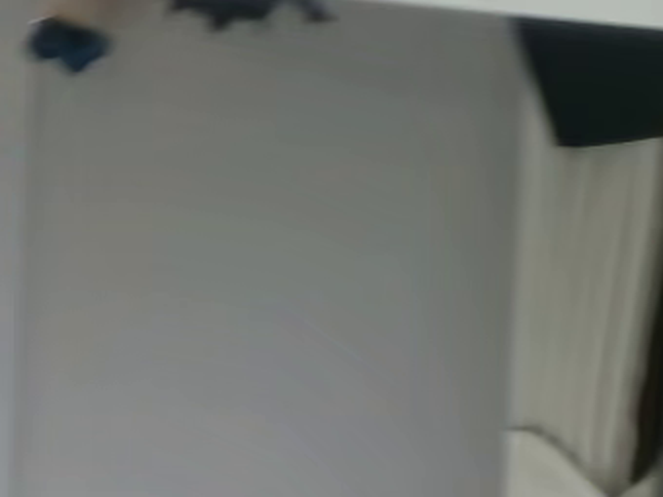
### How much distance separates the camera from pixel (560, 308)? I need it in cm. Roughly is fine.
Pixel (560, 308) sits about 126 cm away.

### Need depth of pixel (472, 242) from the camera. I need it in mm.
Roughly 1447 mm from the viewpoint.

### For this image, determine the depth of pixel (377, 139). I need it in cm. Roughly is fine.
Roughly 146 cm.

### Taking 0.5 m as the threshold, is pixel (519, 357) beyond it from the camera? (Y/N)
Y.

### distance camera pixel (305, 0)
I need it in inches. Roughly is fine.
That's 58 in.

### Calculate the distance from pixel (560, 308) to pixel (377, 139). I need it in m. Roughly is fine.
Around 0.34 m, point to point.

